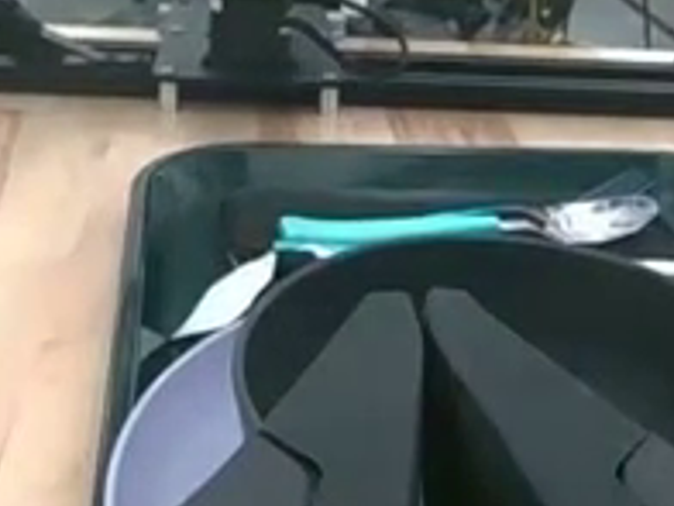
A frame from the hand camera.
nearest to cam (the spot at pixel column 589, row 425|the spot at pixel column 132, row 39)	spot at pixel column 589, row 425
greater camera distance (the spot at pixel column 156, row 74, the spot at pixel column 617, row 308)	spot at pixel column 156, row 74
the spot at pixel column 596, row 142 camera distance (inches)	28
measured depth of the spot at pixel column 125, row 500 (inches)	12
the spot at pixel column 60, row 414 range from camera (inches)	16
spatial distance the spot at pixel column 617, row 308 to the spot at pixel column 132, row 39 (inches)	22
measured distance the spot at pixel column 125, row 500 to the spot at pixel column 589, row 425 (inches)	10
